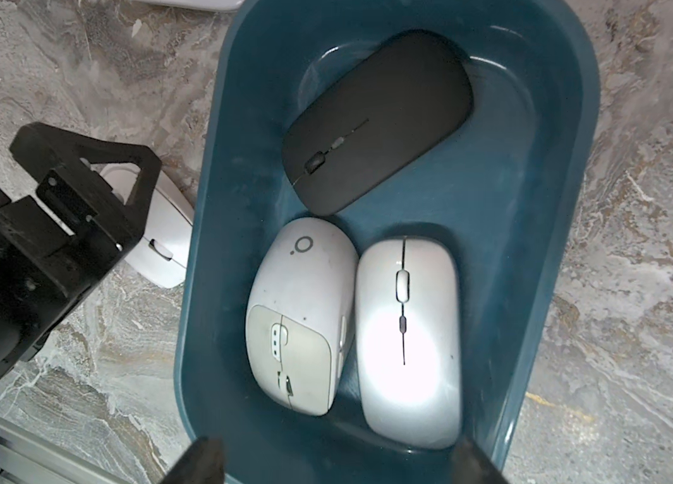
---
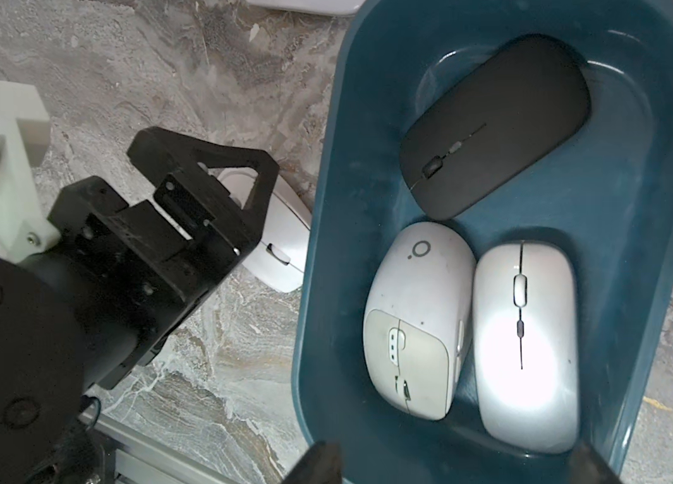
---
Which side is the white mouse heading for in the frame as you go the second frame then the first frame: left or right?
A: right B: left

B: left

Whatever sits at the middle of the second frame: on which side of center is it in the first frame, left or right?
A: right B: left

B: left

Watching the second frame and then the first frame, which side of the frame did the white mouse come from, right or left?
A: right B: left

A: right

